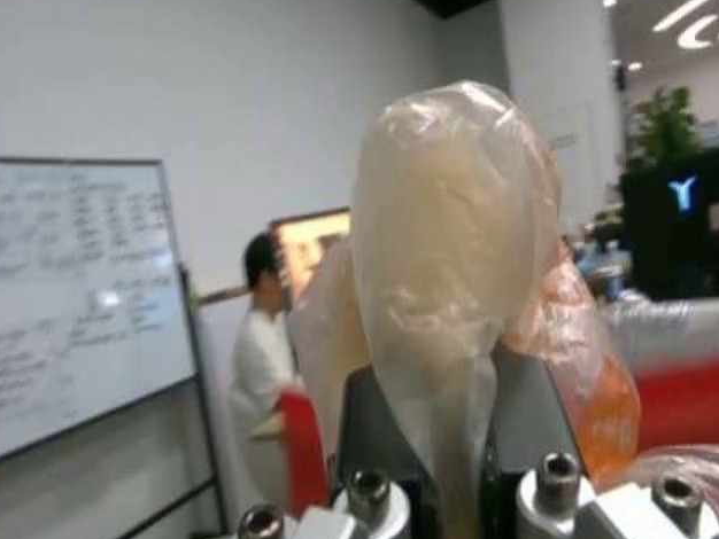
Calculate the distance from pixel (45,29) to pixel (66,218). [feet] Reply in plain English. 2.2 ft
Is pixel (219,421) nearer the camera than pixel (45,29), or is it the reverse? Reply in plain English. Pretty sure it's pixel (45,29).
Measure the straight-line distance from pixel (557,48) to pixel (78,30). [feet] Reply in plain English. approx 14.0 ft
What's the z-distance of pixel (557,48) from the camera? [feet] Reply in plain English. Around 17.7 ft.
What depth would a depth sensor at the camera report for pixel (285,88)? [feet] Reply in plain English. Around 13.0 ft.
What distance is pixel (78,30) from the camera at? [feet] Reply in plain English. 8.9 ft.
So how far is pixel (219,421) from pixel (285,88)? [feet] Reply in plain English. They're about 5.9 ft apart.
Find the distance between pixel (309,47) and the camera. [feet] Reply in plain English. Estimated at 14.0 ft.
